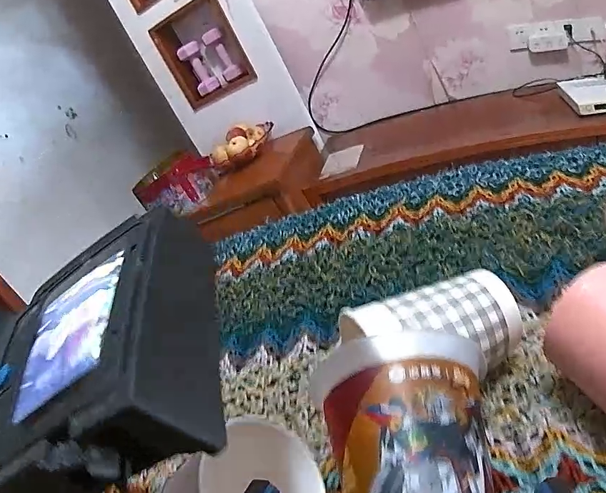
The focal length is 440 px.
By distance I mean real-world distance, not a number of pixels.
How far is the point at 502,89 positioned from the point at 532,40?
0.220m

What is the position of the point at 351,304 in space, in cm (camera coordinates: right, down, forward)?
(3.8, 4.5, 34.2)

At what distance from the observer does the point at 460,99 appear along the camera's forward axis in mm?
1450

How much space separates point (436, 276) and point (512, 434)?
0.475ft

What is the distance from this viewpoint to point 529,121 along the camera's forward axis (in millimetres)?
1125

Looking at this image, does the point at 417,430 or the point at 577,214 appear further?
the point at 577,214

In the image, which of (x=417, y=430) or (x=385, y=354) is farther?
(x=385, y=354)

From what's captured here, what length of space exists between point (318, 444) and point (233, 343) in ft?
0.504

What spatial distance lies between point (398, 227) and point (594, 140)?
96.9 centimetres

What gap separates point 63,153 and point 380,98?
161.7 cm

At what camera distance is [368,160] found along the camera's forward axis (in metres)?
1.335

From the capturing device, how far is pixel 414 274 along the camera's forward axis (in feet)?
1.097

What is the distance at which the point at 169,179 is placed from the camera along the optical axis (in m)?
1.305

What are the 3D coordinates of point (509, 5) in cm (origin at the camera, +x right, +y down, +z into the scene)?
(58.9, -84.6, 119.4)

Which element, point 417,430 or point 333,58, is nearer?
point 417,430

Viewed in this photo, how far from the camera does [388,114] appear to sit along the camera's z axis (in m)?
1.562

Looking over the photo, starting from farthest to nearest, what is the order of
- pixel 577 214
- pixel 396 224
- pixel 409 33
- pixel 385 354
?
pixel 409 33
pixel 396 224
pixel 577 214
pixel 385 354

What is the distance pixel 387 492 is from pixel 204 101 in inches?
62.40

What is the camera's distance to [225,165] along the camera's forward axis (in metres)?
1.426

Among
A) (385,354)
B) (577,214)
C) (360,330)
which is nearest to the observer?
(385,354)

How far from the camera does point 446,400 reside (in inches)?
6.45

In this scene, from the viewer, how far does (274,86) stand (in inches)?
57.71

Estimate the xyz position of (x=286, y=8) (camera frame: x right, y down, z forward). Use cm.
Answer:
(-10.4, -83.1, 137.5)
